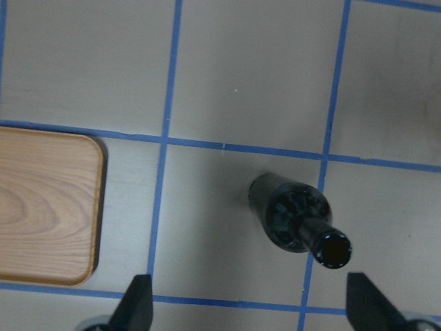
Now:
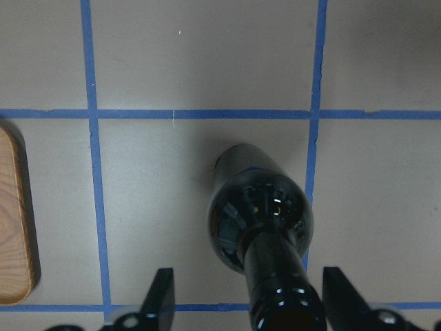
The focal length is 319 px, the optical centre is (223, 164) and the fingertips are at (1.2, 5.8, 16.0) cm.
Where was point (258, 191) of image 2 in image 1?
[298, 195]
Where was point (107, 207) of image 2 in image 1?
[162, 211]
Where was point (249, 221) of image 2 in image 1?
[294, 212]
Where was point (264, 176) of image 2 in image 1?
[301, 187]
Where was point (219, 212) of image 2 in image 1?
[272, 209]
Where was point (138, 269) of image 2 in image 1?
[177, 266]
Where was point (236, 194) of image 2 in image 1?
[283, 198]
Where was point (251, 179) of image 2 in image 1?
[291, 188]
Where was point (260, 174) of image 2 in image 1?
[297, 185]
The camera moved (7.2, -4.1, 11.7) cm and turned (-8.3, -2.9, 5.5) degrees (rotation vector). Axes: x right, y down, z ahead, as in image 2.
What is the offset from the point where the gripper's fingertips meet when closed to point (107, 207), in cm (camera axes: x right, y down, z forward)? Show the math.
Same point in image 1: (162, 211)
Lens distortion: small
With the camera's turn undone = (162, 211) rotated by (8.3, 2.9, -5.5) degrees = (182, 169)
Disparity in x = 182 − 107 = 75 px
Pixels from centre = 182 − 223 = -41 px
Depth = (focal length × move right − pixels from centre × move ahead) ÷ disparity = (319 × 7.2 − (-41) × 11.7) ÷ 75 = (2296.8 − (-479.7)) ÷ 75 = 2776.5 ÷ 75 = 37.0 cm
Right of the camera = (x − centre x) × depth ÷ focal length = (107 − 223) × 37.0 ÷ 319 = -13.5 cm
Down from the camera = (y − centre y) × depth ÷ focal length = (207 − 164) × 37.0 ÷ 319 = 5.0 cm
Offset = (right, down, depth) − fingertips = (-13.5, 5.0, 37.0) − (1.2, 5.8, 16.0) = (-14.7, -0.8, 21.0) cm
Between the fingers? no
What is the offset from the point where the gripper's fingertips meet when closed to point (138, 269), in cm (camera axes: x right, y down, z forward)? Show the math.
Same point in image 1: (177, 266)
Lens distortion: small
With the camera's turn undone = (177, 266) rotated by (8.3, 2.9, -5.5) degrees = (202, 220)
Disparity in x = 202 − 138 = 64 px
Pixels from centre = 202 − 223 = -21 px
Depth = (focal length × move right − pixels from centre × move ahead) ÷ disparity = (319 × 7.2 − (-21) × 11.7) ÷ 64 = (2296.8 − (-245.7)) ÷ 64 = 2542.5 ÷ 64 = 39.7 cm
Right of the camera = (x − centre x) × depth ÷ focal length = (138 − 223) × 39.7 ÷ 319 = -10.6 cm
Down from the camera = (y − centre y) × depth ÷ focal length = (269 − 164) × 39.7 ÷ 319 = 13.1 cm
Offset = (right, down, depth) − fingertips = (-10.6, 13.1, 39.7) − (1.2, 5.8, 16.0) = (-11.8, 7.3, 23.7) cm
Between the fingers? no
